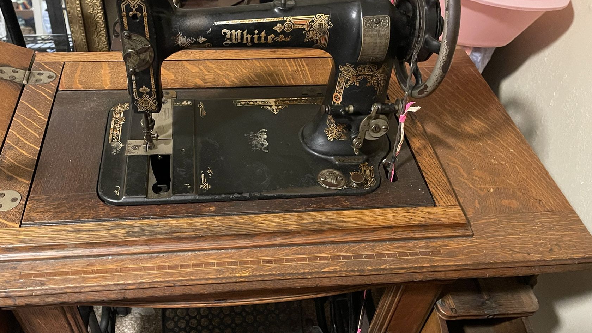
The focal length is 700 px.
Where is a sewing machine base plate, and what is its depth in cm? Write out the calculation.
Pixel: (224, 154)
Opposite edges: (102, 156), (388, 148)
Size in the image = √((388 − 102)² + (156 − 148)²) = 286 px
Physical size ≈ 37.0 cm
Distance = focal length × physical size / size in the image = 700 × 37.0 / 286 = 90.6 cm
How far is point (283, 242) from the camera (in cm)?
82.8
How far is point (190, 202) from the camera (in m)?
0.86
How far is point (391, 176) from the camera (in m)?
0.90
